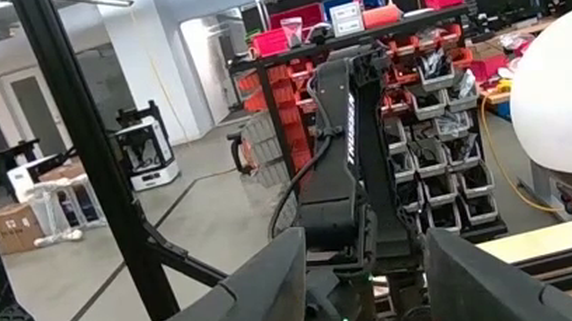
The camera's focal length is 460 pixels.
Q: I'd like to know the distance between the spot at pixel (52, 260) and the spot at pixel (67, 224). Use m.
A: approx. 0.52 meters
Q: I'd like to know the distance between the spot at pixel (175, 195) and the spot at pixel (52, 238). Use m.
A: approx. 1.22 meters
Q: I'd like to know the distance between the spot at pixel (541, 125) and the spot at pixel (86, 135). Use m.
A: approx. 0.55 meters
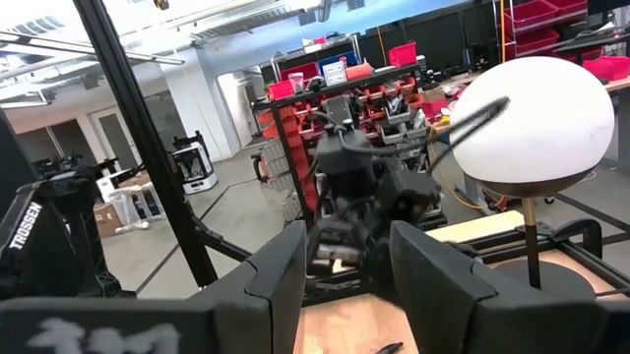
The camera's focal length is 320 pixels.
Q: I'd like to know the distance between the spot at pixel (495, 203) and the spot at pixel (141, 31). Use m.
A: approx. 5.42 meters
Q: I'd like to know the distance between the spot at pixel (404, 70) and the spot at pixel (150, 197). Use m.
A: approx. 3.81 meters
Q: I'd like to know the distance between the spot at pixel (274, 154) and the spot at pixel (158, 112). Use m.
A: approx. 3.60 meters
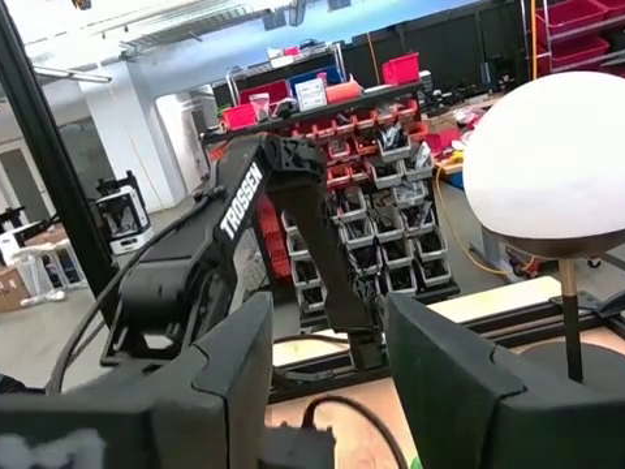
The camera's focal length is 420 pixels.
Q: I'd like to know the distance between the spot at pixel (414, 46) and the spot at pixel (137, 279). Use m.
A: approx. 4.85 meters
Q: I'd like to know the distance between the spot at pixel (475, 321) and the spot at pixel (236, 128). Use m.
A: approx. 2.05 meters
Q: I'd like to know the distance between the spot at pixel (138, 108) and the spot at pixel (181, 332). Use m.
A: approx. 5.75 meters
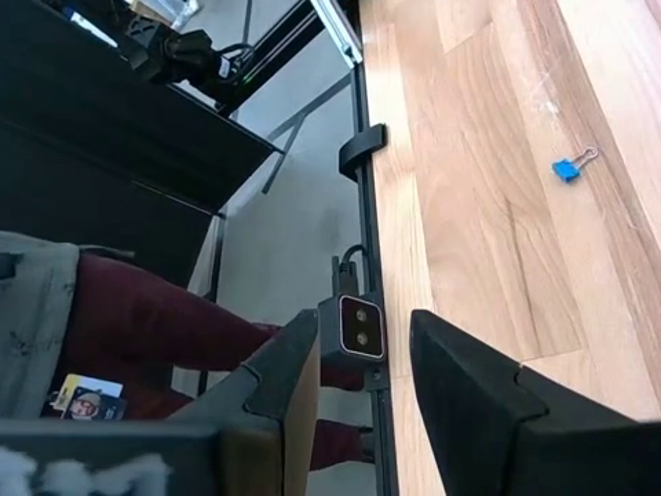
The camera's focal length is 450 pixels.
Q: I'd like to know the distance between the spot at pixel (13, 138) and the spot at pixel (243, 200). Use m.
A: approx. 1.02 meters
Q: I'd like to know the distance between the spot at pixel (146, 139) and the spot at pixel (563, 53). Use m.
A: approx. 1.95 meters
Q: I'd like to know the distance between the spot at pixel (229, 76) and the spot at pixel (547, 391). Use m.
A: approx. 0.70 meters
